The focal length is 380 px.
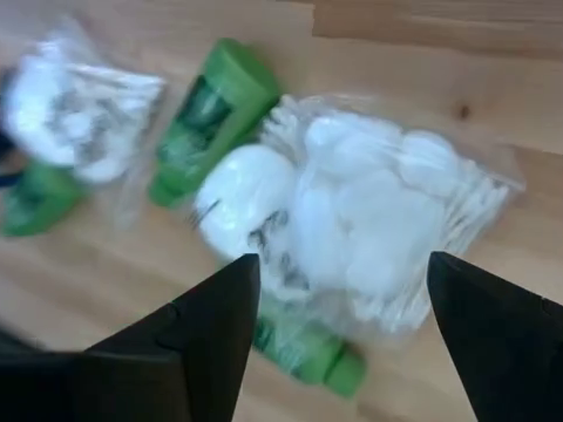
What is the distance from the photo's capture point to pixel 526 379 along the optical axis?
0.207 ft

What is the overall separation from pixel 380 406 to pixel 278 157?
15.8 cm

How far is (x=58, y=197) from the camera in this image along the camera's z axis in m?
0.26

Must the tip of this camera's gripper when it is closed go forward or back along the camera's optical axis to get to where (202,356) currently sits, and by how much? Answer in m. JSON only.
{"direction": "back", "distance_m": 0.041}

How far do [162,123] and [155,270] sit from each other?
10.5cm

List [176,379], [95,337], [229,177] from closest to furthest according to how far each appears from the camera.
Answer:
1. [176,379]
2. [229,177]
3. [95,337]

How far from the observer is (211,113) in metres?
0.18

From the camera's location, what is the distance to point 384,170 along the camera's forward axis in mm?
142

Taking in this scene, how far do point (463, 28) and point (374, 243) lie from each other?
0.302 feet

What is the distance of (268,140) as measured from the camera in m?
0.18

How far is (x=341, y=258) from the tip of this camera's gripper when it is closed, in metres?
0.05

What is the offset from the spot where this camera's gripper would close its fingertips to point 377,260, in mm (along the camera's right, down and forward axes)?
(19, 2, 46)

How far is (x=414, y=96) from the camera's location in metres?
0.16

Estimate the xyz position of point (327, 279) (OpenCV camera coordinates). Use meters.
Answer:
(0.020, 0.030, 0.166)

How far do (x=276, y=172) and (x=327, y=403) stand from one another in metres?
0.15

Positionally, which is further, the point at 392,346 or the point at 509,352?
the point at 392,346

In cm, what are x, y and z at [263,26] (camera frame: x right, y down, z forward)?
(-0.8, -8.8, 18.4)

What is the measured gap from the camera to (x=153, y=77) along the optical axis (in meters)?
0.22

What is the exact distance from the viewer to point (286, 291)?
19.6cm

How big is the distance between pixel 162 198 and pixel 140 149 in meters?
0.04

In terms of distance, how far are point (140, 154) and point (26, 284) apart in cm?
21.8

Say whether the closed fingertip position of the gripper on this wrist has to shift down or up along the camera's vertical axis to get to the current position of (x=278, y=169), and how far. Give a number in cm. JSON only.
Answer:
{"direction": "up", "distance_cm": 3.8}

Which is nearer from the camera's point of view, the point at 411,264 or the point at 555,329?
the point at 555,329

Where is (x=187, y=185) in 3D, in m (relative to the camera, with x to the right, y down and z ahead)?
(-0.049, -0.013, 0.206)

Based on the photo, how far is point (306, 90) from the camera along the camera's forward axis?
0.602 feet

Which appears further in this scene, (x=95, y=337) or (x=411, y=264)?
(x=95, y=337)

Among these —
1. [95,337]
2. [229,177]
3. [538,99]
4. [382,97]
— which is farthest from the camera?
[95,337]
